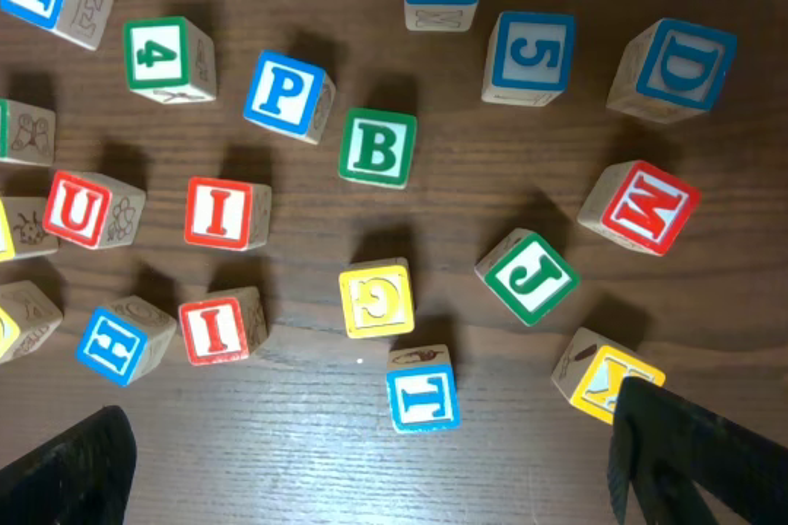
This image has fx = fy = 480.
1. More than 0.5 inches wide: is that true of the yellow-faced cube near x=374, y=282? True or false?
True
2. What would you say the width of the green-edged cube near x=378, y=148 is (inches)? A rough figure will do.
About 1 inch
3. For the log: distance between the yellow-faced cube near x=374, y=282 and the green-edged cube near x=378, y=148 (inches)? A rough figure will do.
About 2 inches
